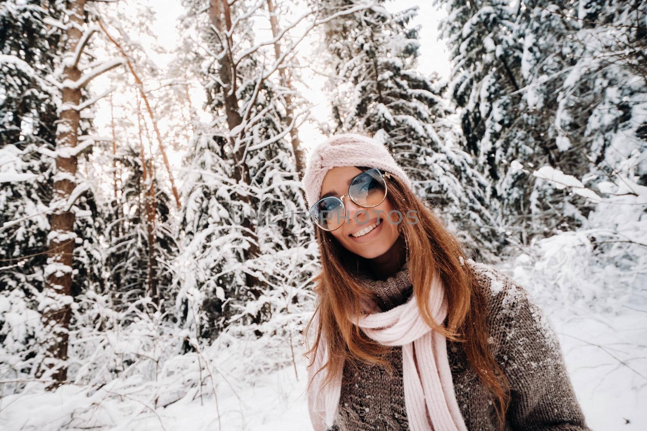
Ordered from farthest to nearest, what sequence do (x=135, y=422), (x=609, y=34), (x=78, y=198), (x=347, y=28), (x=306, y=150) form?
(x=306, y=150) → (x=347, y=28) → (x=78, y=198) → (x=609, y=34) → (x=135, y=422)

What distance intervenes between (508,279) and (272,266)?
12.0 feet

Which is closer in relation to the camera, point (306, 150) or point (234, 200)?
point (234, 200)

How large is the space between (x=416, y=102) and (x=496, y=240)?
511 cm

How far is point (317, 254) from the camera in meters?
4.86

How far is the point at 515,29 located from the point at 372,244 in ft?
34.6

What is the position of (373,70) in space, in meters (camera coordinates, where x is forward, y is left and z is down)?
(8.05, -1.46, -4.24)

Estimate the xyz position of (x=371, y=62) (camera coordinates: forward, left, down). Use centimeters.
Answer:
(789, -139, -440)

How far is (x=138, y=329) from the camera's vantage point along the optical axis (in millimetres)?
4914

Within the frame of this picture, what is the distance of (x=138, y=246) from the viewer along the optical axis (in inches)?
483

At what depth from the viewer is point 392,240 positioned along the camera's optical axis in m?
1.48

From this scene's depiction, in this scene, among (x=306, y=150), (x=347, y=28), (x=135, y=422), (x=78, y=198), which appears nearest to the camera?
(x=135, y=422)

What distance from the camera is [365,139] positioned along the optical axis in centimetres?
153

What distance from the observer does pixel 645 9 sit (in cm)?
323

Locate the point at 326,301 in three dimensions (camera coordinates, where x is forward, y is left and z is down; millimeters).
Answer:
(1668, -16, 521)

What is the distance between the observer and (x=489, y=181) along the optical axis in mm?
9914

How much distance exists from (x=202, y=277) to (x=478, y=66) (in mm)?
10553

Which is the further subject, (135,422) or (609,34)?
(609,34)

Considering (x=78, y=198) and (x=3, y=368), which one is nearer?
(x=3, y=368)

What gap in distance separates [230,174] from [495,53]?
8769 mm

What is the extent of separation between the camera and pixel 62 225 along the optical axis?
4.35m

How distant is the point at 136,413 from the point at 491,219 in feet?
29.2

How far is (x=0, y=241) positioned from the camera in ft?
19.3
